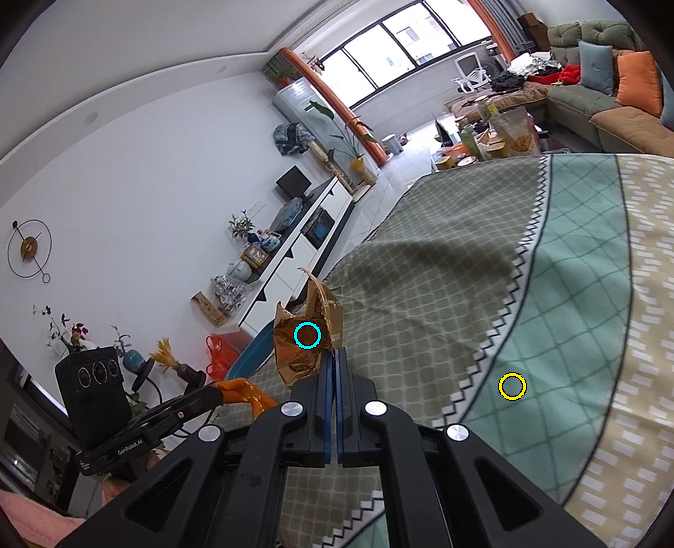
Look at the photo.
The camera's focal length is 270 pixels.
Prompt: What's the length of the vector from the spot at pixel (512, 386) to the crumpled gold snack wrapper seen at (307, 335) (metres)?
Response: approximately 0.12 m

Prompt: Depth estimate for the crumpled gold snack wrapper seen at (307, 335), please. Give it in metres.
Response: approximately 0.14 m

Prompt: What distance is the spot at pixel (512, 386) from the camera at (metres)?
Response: approximately 0.11 m

